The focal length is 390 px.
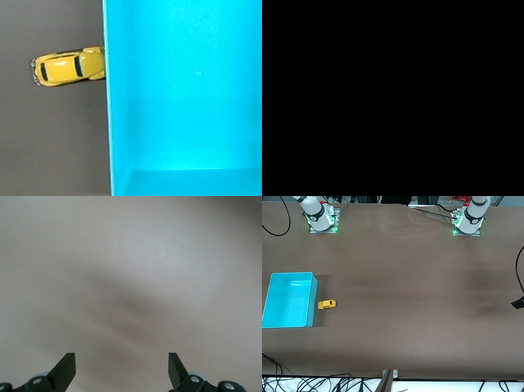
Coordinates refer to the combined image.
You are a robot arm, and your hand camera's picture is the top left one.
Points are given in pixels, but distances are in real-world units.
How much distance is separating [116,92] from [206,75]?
5.38 inches

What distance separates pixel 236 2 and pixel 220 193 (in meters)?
0.27

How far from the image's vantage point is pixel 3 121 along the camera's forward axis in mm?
607

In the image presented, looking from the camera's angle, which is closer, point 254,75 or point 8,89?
point 254,75

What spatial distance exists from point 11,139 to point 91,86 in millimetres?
147

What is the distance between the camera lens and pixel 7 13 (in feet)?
1.88

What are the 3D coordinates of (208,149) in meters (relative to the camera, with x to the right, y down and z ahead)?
(0.117, 0.078, 0.577)

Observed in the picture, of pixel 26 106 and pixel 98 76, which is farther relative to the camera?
pixel 26 106

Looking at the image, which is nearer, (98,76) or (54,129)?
(98,76)

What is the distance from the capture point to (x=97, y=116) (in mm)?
590

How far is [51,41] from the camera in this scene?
0.57 metres

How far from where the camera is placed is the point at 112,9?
49.6 centimetres

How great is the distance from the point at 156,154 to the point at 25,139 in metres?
0.20

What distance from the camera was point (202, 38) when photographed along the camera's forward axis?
54.6 centimetres

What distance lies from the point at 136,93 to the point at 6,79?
0.19 meters

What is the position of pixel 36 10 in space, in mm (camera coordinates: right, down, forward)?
(-134, -126, 568)

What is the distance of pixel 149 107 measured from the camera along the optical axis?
22.63 inches

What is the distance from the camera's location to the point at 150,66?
1.844 ft

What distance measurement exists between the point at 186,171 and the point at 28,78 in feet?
0.90

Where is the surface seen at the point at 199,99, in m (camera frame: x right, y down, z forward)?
(0.102, 0.001, 0.563)

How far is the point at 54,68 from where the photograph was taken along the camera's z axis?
21.72 inches
